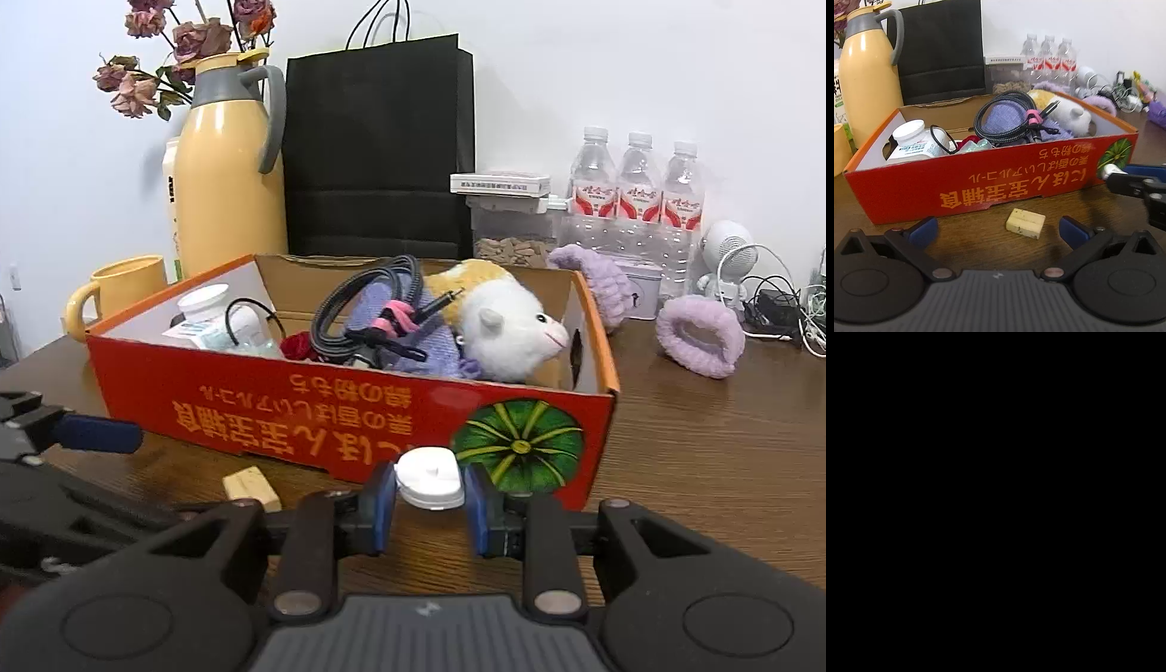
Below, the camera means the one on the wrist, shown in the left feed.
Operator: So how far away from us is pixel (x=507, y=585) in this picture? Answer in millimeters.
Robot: 158 millimetres.
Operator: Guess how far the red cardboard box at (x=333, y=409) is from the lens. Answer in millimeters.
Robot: 200 millimetres.
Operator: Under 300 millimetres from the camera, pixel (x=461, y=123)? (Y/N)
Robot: N.
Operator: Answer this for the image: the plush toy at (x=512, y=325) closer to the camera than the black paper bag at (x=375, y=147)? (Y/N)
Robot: Y.
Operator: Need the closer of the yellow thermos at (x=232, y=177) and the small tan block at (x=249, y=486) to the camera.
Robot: The small tan block.
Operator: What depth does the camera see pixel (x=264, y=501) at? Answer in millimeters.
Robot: 190 millimetres.
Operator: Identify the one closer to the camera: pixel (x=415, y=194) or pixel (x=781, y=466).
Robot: Pixel (x=781, y=466).
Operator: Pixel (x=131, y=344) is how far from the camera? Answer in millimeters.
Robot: 225 millimetres.
